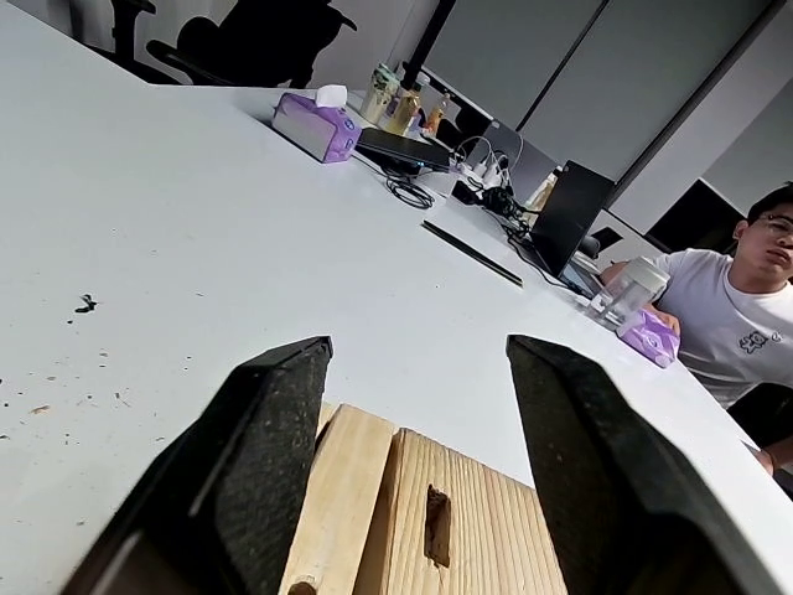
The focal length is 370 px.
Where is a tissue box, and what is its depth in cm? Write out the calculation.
Position in the image: (326, 133)
Edges: (276, 113), (354, 144)
Apparent span = √((354 - 276)² + (144 - 113)²) = 84 px
Real span ≈ 12.1 cm
Depth = focal length × real span / apparent span = 370 × 12.1 / 84 = 53.3 cm
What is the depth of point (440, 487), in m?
0.192
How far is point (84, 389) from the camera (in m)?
0.156
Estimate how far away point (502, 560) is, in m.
0.180
